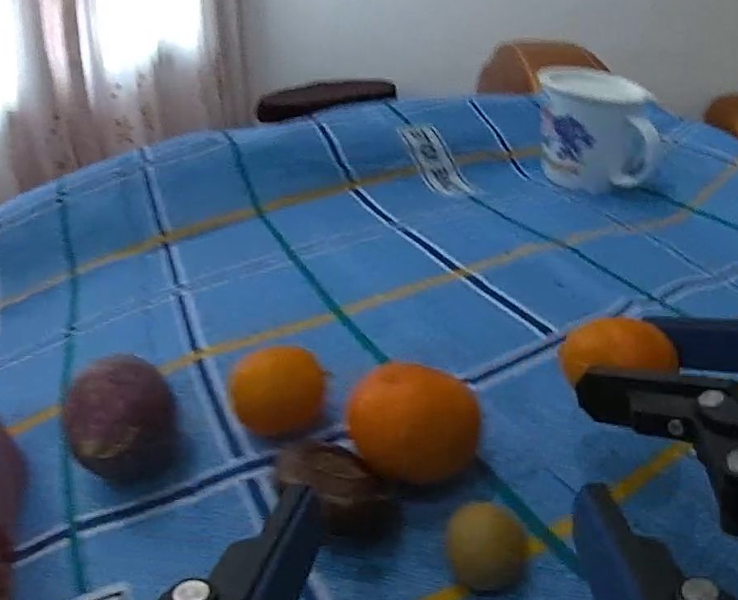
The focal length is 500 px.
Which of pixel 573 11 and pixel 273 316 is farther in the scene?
pixel 573 11

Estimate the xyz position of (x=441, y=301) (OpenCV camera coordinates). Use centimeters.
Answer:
(3.8, 0.1, 26.4)

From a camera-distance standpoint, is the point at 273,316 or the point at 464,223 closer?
the point at 273,316

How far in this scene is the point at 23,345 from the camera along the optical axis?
275 millimetres

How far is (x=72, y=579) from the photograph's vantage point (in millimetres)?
140

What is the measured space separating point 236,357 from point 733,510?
0.22m

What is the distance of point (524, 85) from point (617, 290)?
1.24 meters

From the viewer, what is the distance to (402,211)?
37.2 centimetres

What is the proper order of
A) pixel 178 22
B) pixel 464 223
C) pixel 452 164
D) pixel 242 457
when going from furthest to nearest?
1. pixel 178 22
2. pixel 452 164
3. pixel 464 223
4. pixel 242 457

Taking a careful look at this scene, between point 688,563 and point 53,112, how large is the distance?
1.53 metres

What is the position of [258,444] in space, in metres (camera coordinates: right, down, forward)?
(-0.046, 0.056, 0.191)

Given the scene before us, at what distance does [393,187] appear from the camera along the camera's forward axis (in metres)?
0.41

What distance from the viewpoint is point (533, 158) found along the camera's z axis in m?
0.45

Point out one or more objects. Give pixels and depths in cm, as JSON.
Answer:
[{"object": "small yellow-green fruit", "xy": [487, 546], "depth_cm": 12.6}, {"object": "purple fruit", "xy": [119, 417], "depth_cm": 16.0}, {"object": "dark wrinkled fruit", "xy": [339, 483], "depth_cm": 14.4}]

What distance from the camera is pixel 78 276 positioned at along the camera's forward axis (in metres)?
0.34

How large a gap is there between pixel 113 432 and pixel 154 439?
0.054ft

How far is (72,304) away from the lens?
30.7 centimetres

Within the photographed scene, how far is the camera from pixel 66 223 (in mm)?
352
